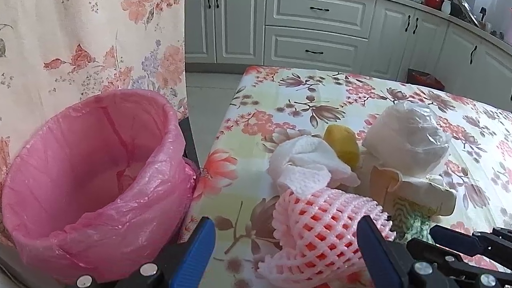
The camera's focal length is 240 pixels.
(1) After exchanging the two side halves of this picture, would the right half contain the part of the pink-lined trash bin near (100, 189)?
Solution: yes
(2) Cutting the print down the middle and keeping only the left piece, would you still have most of the pink-lined trash bin near (100, 189)?
Solution: yes
